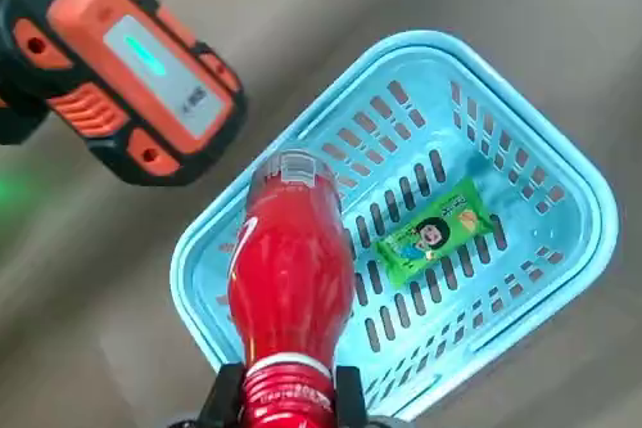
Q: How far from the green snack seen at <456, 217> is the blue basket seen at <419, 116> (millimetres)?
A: About 108 millimeters apart.
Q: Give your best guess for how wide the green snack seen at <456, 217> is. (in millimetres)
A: 50 millimeters wide.
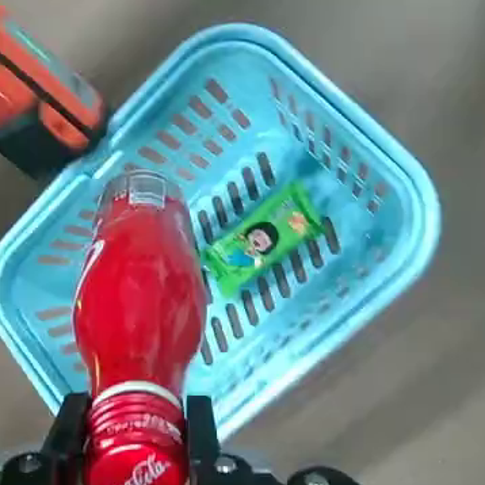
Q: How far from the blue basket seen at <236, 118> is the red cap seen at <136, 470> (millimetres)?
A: About 407 millimeters apart.
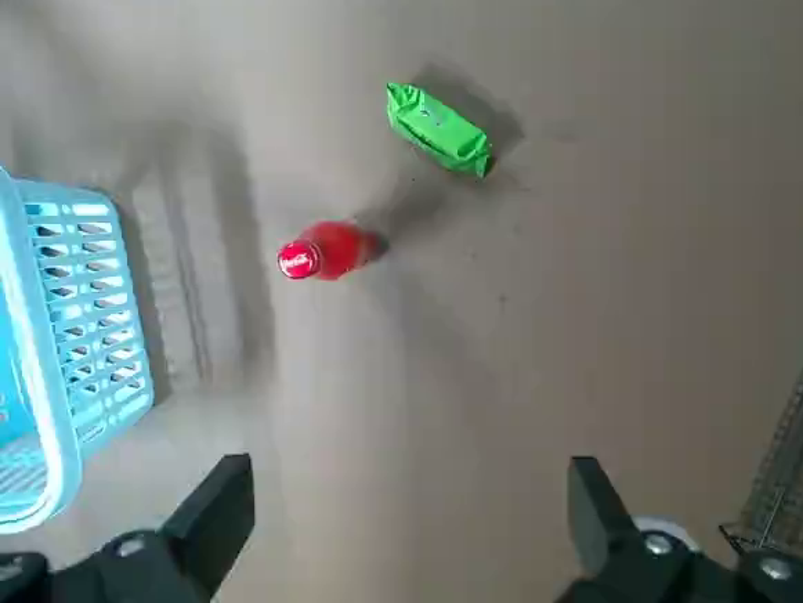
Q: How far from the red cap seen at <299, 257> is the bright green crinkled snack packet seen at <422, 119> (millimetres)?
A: About 193 millimeters apart.
